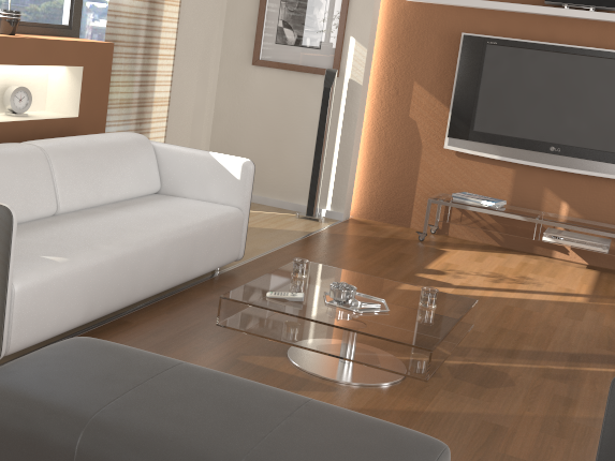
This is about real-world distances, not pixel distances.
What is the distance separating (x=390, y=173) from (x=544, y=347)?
2887 millimetres

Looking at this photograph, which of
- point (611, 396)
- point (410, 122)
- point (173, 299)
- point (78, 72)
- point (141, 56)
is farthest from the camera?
point (410, 122)

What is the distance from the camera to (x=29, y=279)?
3.61 m

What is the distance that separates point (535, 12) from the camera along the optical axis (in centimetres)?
686

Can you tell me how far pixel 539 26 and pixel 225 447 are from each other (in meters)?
5.35

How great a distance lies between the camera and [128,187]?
527cm

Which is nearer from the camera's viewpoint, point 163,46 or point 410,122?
point 163,46

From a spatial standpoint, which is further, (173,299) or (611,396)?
(173,299)

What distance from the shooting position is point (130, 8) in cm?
622

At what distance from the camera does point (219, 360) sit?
4082 mm

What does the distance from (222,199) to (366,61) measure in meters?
2.31

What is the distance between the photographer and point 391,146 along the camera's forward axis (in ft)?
24.8

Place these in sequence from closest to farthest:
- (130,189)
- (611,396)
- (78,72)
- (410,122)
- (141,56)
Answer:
1. (611,396)
2. (130,189)
3. (78,72)
4. (141,56)
5. (410,122)

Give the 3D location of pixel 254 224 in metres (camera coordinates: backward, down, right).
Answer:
(-6.92, -0.04, -0.38)

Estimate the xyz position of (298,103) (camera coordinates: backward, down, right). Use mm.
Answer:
(-7518, -1008, -68)

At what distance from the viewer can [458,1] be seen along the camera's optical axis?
277 inches

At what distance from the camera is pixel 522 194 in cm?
727

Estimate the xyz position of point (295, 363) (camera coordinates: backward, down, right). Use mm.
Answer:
(-4155, 574, -54)

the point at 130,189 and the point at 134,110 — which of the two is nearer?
the point at 130,189

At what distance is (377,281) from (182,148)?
163 cm

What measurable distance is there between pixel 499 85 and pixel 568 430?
3.73 m

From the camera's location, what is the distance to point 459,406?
398 centimetres

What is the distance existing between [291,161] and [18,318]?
424 cm
